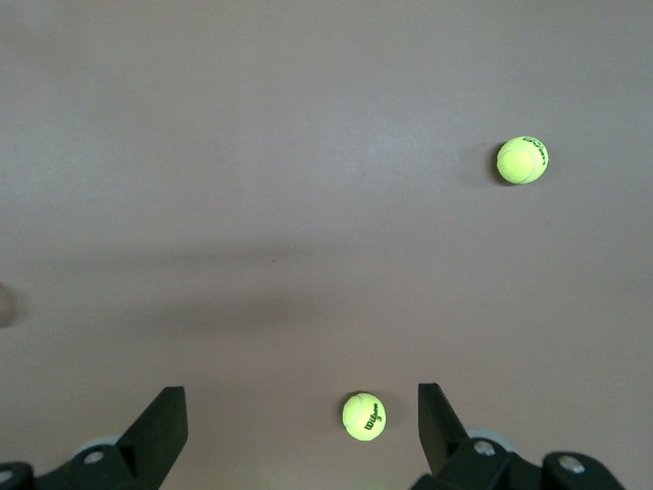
[INFO] the spot at pixel 481,258 camera distance: 62.0 cm
[INFO] the spot at pixel 23,447 camera distance: 65.5 cm
[INFO] the spot at pixel 508,418 camera distance: 66.4 cm
[INFO] the spot at pixel 94,443 camera distance: 65.6 cm
[INFO] the spot at pixel 544,39 camera distance: 56.8 cm
[INFO] the spot at pixel 240,245 camera distance: 60.8 cm
[INFO] the spot at pixel 623,410 depth: 66.5 cm
[INFO] d(the spot at pixel 508,418, the spot at pixel 623,410): 19.7 cm
